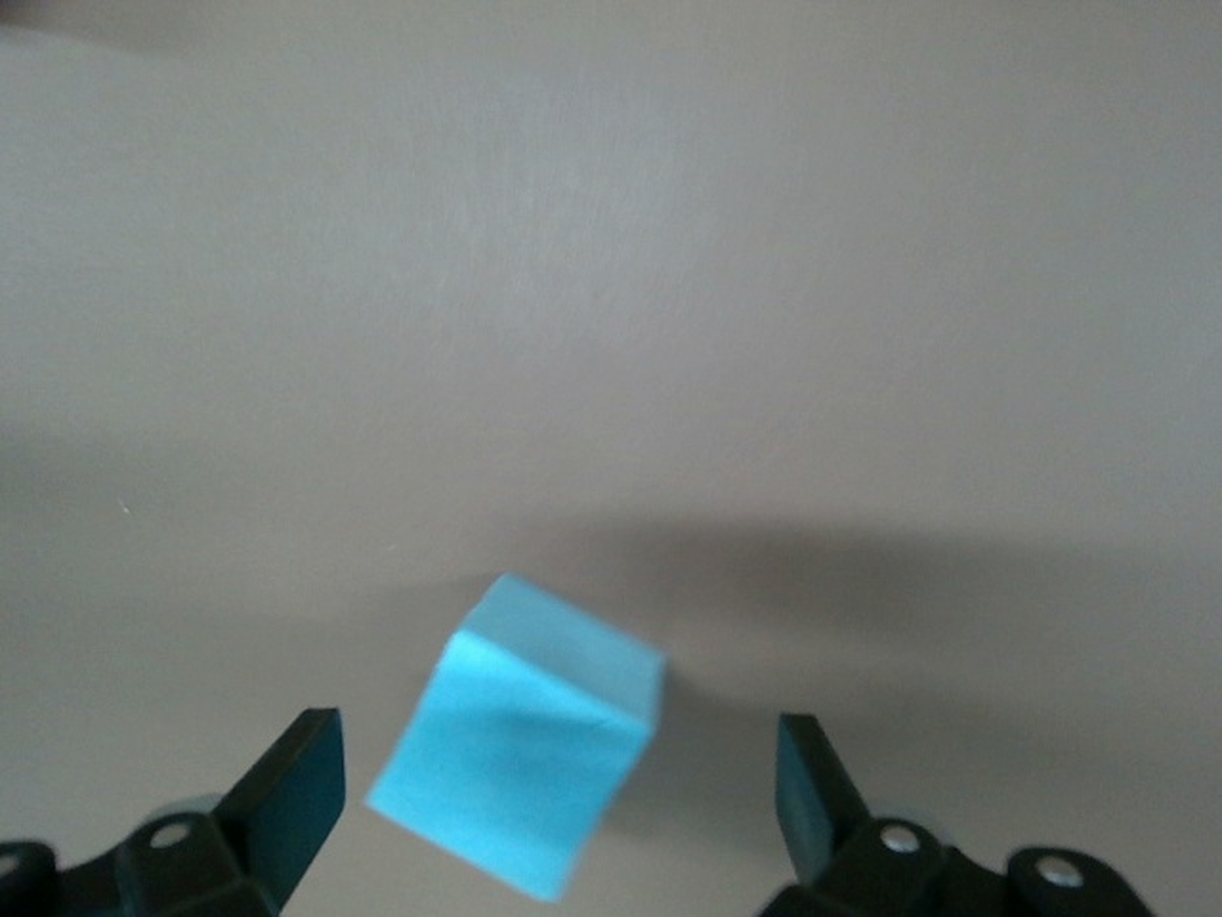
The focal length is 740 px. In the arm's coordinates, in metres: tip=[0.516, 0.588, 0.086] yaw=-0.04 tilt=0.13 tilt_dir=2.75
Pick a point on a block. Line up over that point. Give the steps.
Block: at (531, 725)
Spot straight below the gripper: (617, 611)
Gap right in the image ≈ -0.017 m
Gap up in the image ≈ -0.016 m
Image right, in the arm's axes = (cos(yaw), sin(yaw)) = (cos(-0.04), sin(-0.04)) = (0.999, -0.040)
Image up, in the arm's axes = (-sin(yaw), cos(yaw)) = (0.040, 0.999)
Move = gap right × image right + gap up × image up = -0.017 × (0.999, -0.040) + (-0.016) × (0.040, 0.999) = (-0.018, -0.015) m
Goal = tip + move = (0.516, 0.588) + (-0.018, -0.015) = (0.498, 0.573) m
Length of the move = √((-0.018)² + (-0.015)²) = 0.023 m
Lined up before the move (within 0.02 m)? 0.023 ≥ 0.02, so no
